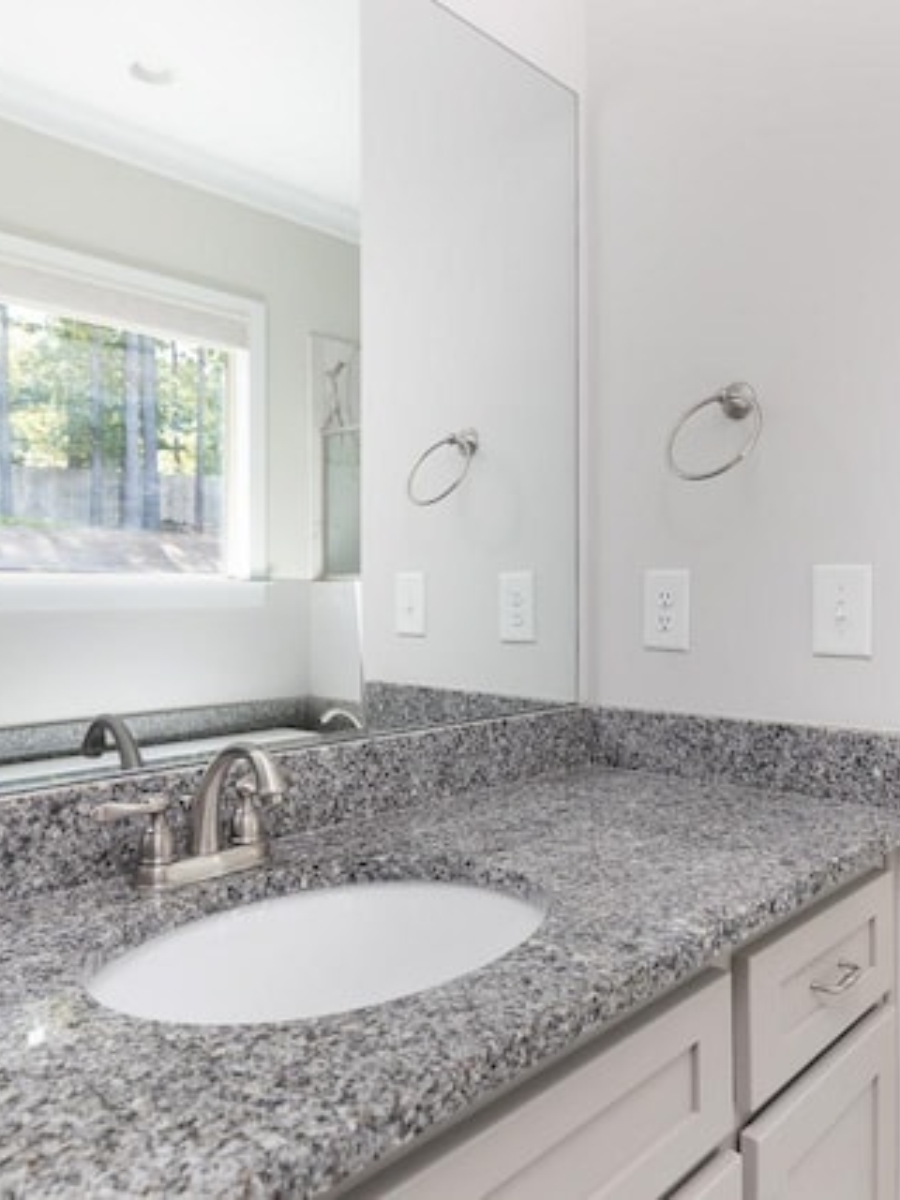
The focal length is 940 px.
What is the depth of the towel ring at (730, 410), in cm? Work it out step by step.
Edge pixels: (666, 466), (763, 404)
True size: about 17.2 cm
Apparent size = sqrt((763 - 666)^2 + (466 - 404)^2) = 115 px
Distance = focal length * true size / apparent size = 940 * 17.2 / 115 = 140.6 cm
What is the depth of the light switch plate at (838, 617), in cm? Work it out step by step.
Edge pixels: (842, 564), (842, 658)
True size: about 13.2 cm
Apparent size = 658 - 564 = 94 px
Distance = focal length * true size / apparent size = 940 * 13.2 / 94 = 132.0 cm
